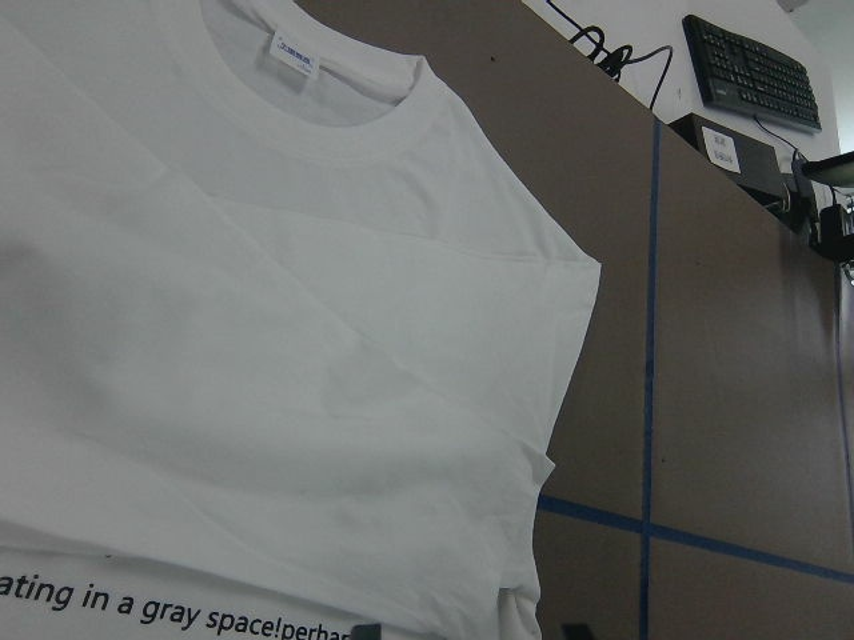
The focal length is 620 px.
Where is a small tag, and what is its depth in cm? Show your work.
Pixel: (286, 50)
Endpoints: (273, 41), (318, 69)
Span in the image = √((318 − 273)² + (69 − 41)²) = 53 px
Real span ≈ 3.0 cm
Depth = focal length × real span ÷ span in the image = 620 × 3.0 ÷ 53 = 35.1 cm
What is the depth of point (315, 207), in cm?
35.8
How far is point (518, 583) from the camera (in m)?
0.38
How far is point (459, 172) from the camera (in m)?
0.44
